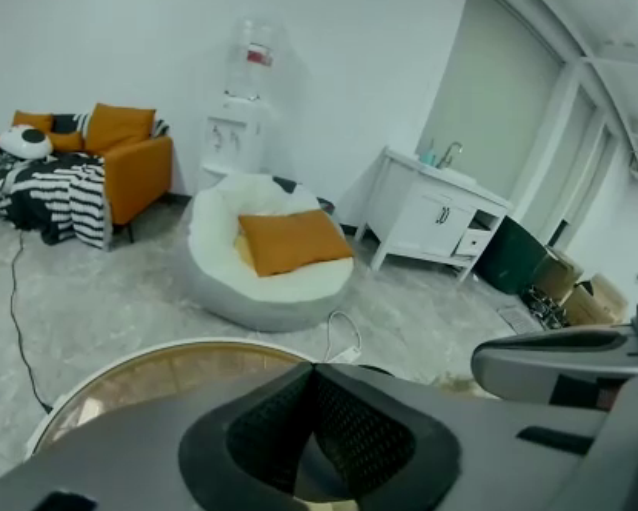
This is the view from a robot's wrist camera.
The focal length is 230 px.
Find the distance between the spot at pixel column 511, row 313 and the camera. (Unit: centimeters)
roughly 165.8 centimeters
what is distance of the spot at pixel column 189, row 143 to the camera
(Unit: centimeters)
roughly 138.8 centimeters
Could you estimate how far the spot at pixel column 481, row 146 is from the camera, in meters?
roughly 1.745 meters
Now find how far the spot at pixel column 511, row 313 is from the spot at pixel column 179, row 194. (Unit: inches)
roughly 113.7 inches
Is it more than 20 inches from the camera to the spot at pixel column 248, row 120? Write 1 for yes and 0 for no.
1
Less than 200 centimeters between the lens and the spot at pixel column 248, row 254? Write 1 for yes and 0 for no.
1
